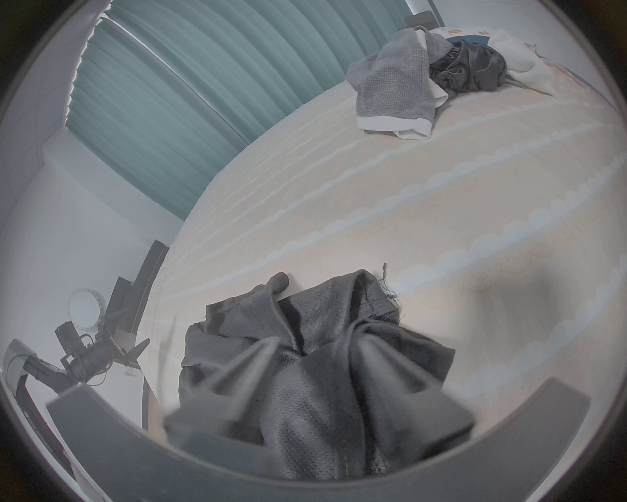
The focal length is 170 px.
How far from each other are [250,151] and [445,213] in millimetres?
970

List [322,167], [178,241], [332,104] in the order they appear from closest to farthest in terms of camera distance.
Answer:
[322,167]
[332,104]
[178,241]

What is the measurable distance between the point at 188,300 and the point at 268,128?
4.942ft

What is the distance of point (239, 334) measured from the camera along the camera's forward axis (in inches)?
5.62

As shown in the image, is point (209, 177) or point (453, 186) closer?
point (453, 186)

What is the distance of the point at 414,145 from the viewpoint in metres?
0.17

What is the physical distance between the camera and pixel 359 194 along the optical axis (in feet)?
0.58

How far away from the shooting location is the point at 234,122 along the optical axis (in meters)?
1.17

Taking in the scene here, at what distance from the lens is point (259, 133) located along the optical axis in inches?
50.61

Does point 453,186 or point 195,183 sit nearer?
point 453,186

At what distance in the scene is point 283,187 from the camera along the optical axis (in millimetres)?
294

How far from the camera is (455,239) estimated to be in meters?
0.10

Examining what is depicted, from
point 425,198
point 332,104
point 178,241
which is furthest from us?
point 178,241

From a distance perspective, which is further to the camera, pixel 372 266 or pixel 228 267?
pixel 228 267

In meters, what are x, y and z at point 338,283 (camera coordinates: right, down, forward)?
(0.018, 0.022, 0.116)

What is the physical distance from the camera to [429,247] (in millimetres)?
110

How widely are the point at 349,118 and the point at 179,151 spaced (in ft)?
6.22

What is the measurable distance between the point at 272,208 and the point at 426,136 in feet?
0.81

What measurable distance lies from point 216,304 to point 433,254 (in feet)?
0.77

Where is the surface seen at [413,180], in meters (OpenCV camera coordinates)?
(0.099, -0.070, 0.145)

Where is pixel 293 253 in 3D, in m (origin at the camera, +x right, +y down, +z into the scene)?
(-0.022, 0.002, 0.191)

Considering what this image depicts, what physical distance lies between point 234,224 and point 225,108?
145.4 centimetres

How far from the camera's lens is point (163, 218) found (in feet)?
6.03
